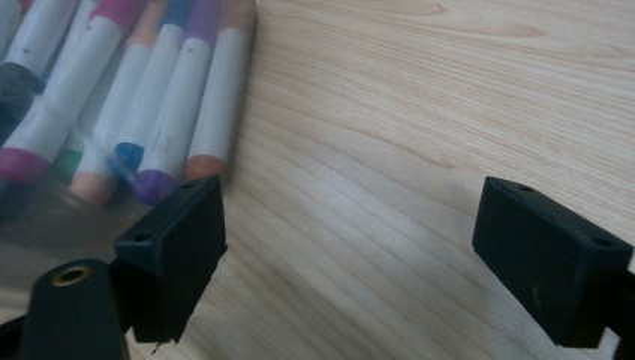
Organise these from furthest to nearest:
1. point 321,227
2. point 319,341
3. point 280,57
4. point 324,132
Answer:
point 280,57
point 324,132
point 321,227
point 319,341

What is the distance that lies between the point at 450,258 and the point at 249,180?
84 mm

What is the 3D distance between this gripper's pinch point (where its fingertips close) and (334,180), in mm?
21

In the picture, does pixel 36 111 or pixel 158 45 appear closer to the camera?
pixel 36 111

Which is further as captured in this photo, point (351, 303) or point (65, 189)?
point (65, 189)

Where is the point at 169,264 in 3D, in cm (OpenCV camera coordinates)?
(-3.0, 1.7, 6.5)

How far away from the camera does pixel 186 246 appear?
72 millimetres

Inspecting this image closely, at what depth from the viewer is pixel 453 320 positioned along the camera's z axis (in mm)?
100

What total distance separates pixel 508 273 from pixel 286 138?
0.101m

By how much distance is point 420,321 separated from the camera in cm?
10.1

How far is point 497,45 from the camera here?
16.0cm

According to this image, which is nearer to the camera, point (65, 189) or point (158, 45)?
point (65, 189)

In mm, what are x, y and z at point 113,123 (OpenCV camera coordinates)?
(-88, -24, 140)

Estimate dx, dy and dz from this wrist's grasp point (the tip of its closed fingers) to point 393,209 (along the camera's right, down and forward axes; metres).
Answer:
(0.020, 0.005, 0.010)

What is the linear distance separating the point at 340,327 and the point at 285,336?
0.059ft

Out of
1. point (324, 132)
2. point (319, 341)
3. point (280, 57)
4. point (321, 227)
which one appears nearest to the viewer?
point (319, 341)

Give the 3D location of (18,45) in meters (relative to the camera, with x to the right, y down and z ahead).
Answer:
(-0.148, -0.067, 0.161)

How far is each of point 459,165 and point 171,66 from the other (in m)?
0.138

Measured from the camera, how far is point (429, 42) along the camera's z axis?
0.168m

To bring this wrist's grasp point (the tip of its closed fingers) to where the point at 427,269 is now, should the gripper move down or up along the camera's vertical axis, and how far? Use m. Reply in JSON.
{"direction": "down", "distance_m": 0.024}

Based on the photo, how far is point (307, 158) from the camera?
0.461 feet

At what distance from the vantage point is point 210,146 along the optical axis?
0.134 meters

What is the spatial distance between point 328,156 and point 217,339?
0.080 meters

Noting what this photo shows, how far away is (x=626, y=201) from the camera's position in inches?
4.38

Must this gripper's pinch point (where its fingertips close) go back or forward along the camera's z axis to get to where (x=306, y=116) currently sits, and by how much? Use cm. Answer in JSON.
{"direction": "forward", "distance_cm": 4.1}

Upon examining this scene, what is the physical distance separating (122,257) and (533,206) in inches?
3.42

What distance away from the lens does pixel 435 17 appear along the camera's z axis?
0.586 feet
